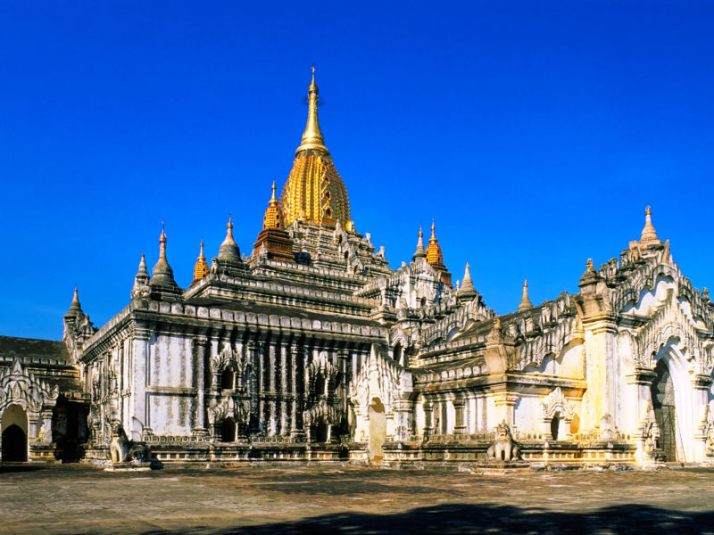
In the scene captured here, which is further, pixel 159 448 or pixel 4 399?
pixel 4 399

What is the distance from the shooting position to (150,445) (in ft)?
129

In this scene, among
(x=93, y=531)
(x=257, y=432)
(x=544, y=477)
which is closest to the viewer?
(x=93, y=531)

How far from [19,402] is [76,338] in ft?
39.0

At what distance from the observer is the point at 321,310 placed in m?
55.3

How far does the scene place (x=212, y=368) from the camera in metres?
43.0

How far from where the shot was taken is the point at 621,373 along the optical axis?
37.7 m

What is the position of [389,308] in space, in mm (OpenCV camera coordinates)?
(2331, 2970, 54781)

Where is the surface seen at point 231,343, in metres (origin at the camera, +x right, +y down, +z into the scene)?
(-7.22, 4.39, 44.06)

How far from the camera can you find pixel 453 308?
51219 millimetres

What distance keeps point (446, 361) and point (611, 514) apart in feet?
91.5

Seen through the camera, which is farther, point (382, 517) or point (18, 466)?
point (18, 466)

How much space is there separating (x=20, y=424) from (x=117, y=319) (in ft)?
54.4

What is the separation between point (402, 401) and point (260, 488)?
1673 centimetres

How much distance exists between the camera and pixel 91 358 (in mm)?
54156

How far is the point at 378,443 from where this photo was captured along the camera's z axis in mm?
42188

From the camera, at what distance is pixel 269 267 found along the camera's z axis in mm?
60750

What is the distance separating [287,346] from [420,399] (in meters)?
9.94

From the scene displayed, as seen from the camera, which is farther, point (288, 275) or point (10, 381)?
point (288, 275)

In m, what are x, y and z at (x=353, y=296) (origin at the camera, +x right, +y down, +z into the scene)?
(-0.25, 2.31, 61.09)

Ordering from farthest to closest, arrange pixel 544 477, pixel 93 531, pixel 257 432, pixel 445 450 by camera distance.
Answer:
pixel 257 432, pixel 445 450, pixel 544 477, pixel 93 531

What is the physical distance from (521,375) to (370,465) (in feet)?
33.7

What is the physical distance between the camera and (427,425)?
129 feet
